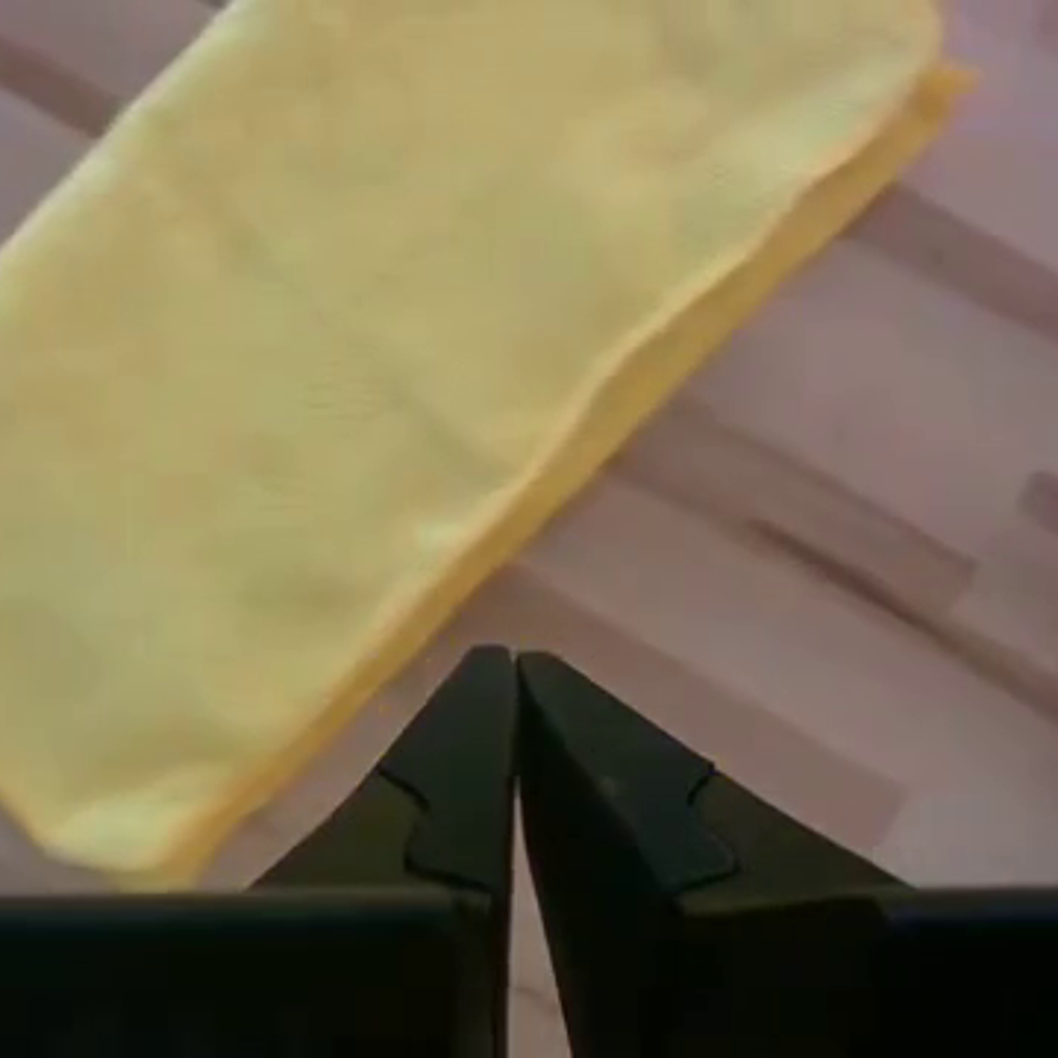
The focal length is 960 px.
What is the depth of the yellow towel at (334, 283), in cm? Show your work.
Real size ~ 14.5 cm
Opposite edges: (147, 94), (554, 505)
Size in the image = sqrt((554 - 147)**2 + (505 - 94)**2) = 578 px
Depth = focal length * real size / size in the image = 960 * 14.5 / 578 = 24.1 cm
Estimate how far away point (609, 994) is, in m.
0.07
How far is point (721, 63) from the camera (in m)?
0.23
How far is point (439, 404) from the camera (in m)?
0.24
